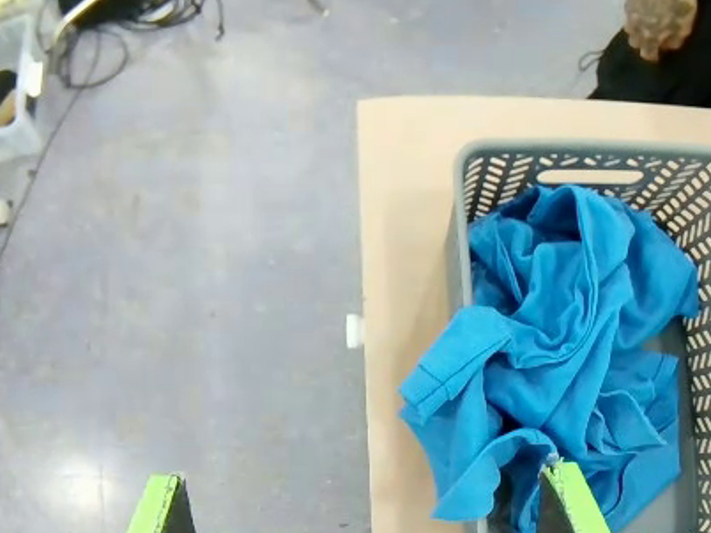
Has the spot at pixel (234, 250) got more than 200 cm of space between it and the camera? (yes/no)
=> no
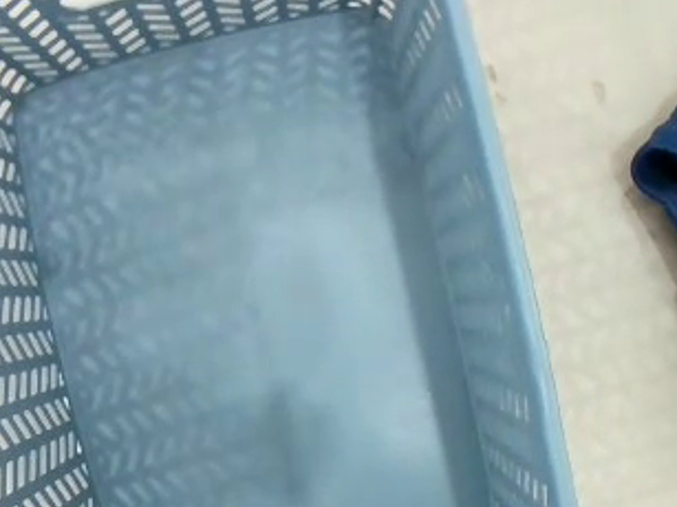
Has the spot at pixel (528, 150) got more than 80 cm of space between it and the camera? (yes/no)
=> no
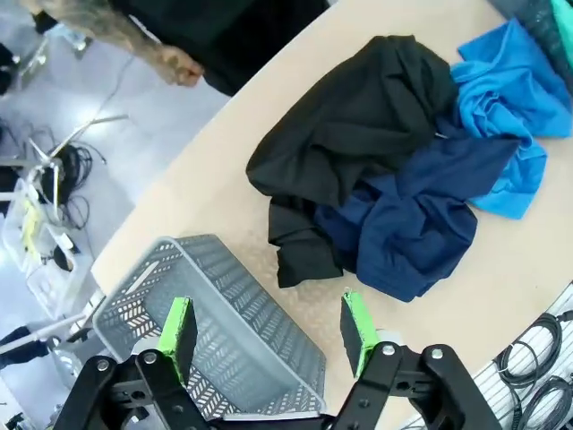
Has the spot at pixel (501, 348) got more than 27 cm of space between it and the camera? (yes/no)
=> yes
